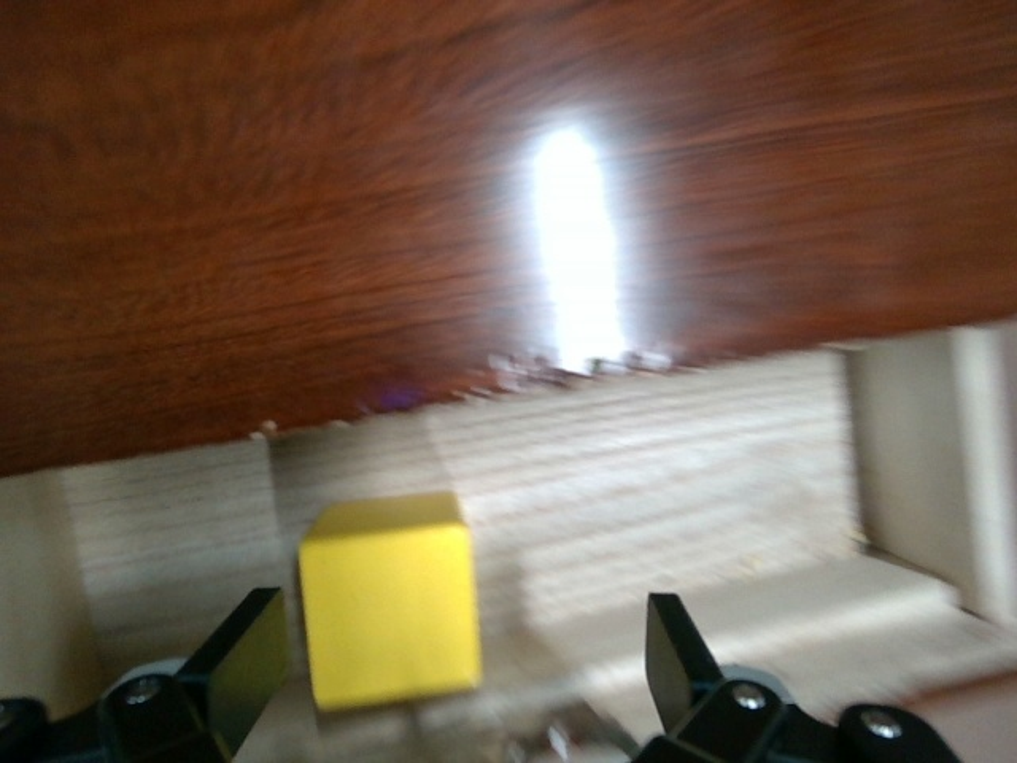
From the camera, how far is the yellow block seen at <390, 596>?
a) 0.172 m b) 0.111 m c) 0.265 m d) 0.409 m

a

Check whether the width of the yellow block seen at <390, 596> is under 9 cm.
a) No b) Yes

b

